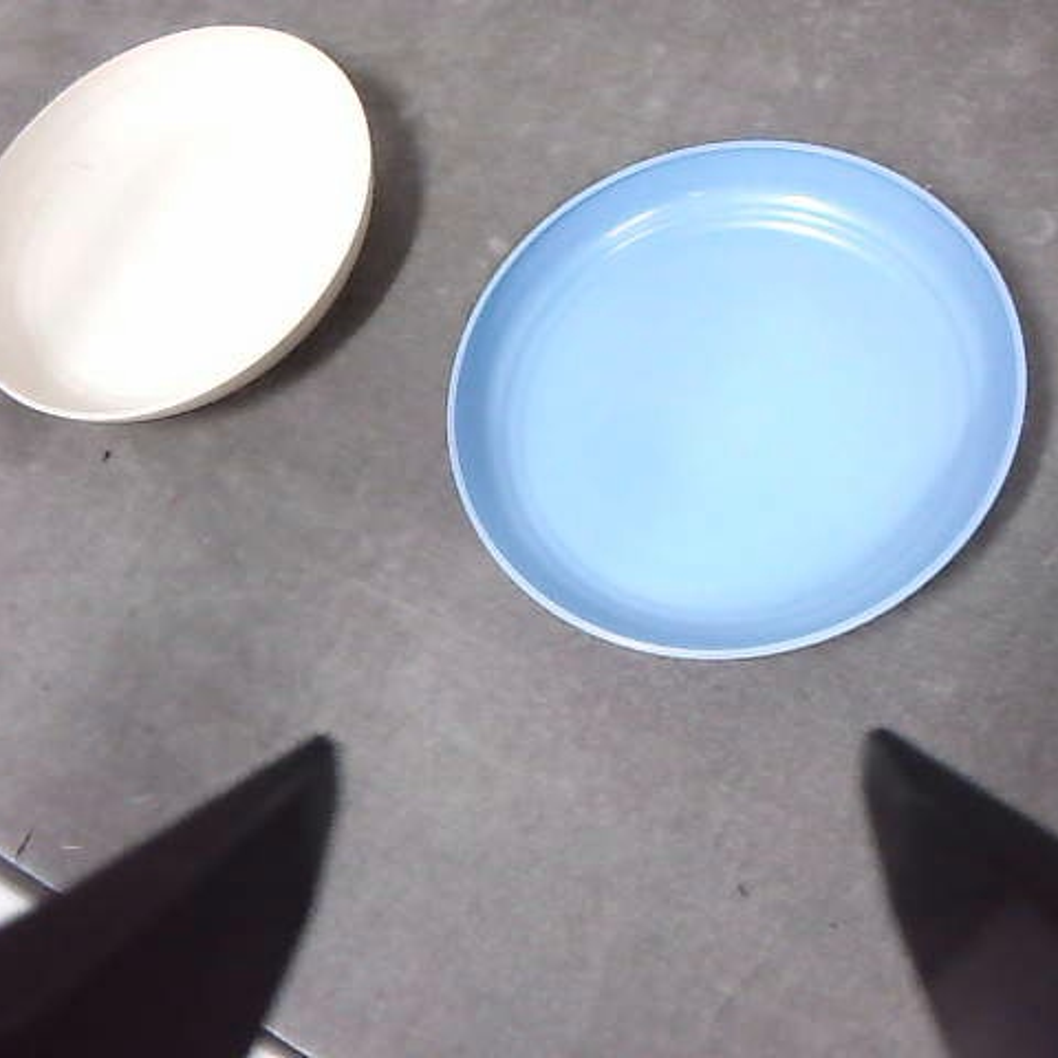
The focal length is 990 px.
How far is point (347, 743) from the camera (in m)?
0.359
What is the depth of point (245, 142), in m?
0.451
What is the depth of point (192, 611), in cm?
39.1
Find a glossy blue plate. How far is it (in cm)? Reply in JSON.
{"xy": [739, 397], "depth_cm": 37.0}
